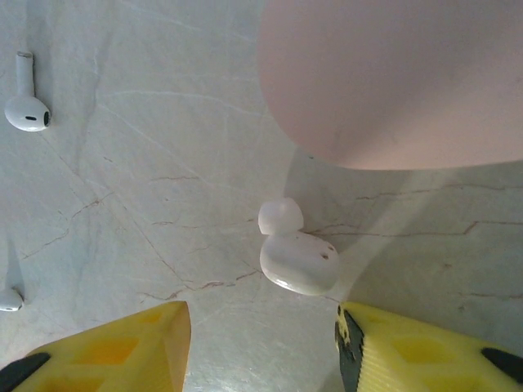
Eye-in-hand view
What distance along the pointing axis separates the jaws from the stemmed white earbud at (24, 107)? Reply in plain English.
The along-axis distance from the fingertips to the stemmed white earbud at (24, 107) works out to 2.7 in.
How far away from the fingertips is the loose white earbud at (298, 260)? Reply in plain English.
The distance from the fingertips to the loose white earbud at (298, 260) is 1.0 in.
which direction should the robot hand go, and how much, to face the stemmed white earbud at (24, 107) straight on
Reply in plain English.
To face the stemmed white earbud at (24, 107) head-on, the hand should translate 3.9 in to the left and 1.9 in up.
